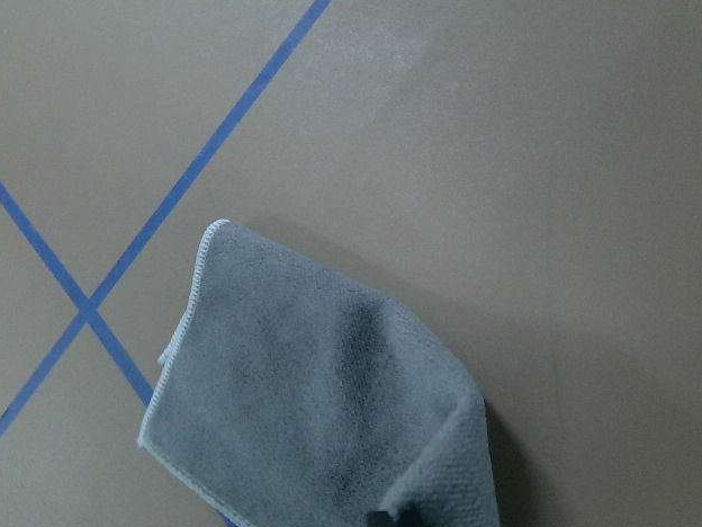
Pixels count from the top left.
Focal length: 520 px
The spot at pixel [63, 377] is at a depth of 33.3 centimeters.
Between the spot at pixel [673, 186] and the spot at pixel [71, 510], the greater distance from the camera belongs to the spot at pixel [71, 510].
In camera coordinates, the spot at pixel [560, 133] has a depth of 24.4 centimeters.
Measured from the camera, the spot at pixel [163, 414] is 29.1 centimeters away.
The distance from the camera to the spot at pixel [336, 113] comes out to 29.3 centimeters.
The spot at pixel [458, 38] is at a depth of 27.3 centimeters.
